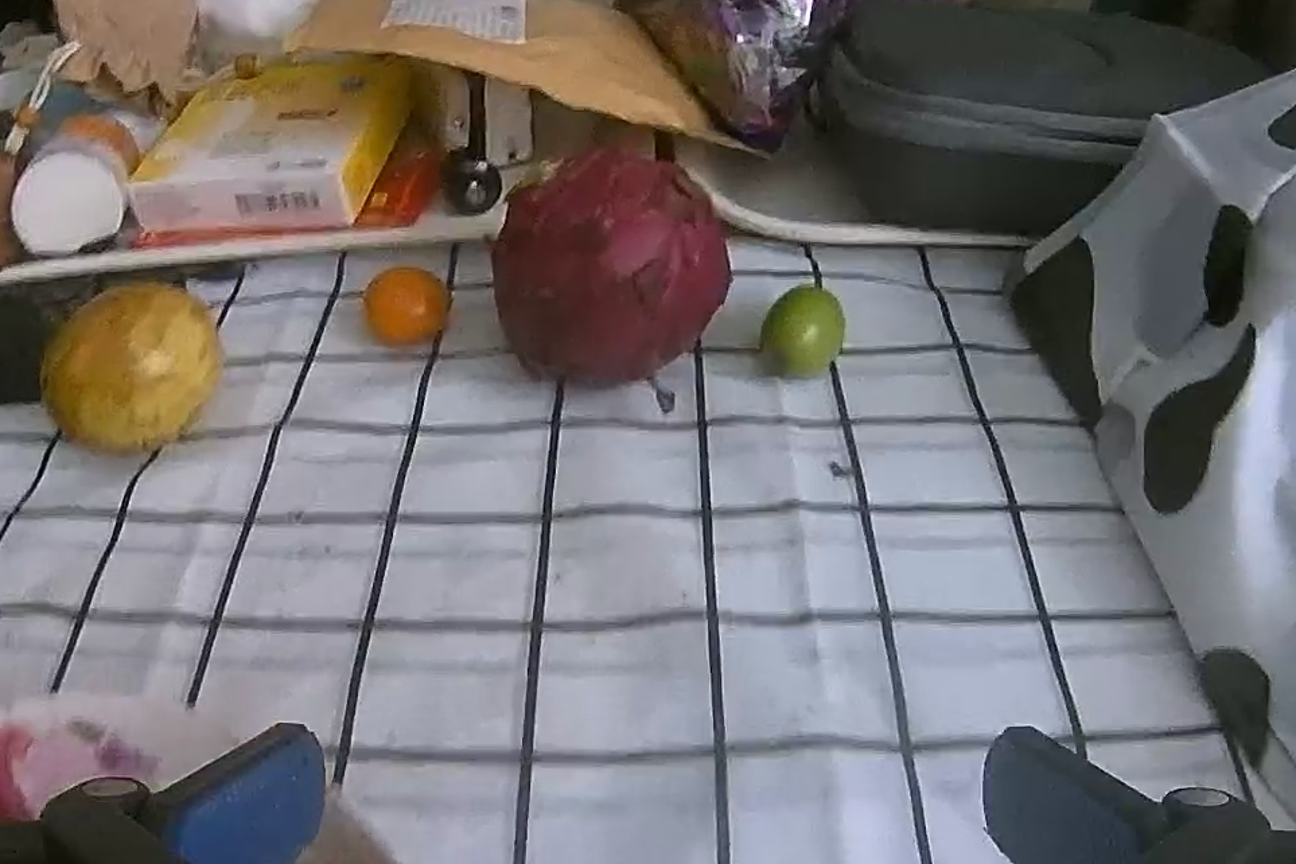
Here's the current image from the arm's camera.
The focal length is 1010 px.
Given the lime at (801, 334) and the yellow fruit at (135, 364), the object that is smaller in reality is the lime.
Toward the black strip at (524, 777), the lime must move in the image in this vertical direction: down.
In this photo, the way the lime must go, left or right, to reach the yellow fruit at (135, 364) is left.
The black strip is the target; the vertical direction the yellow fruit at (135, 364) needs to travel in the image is down.
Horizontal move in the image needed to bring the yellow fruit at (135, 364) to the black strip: right.
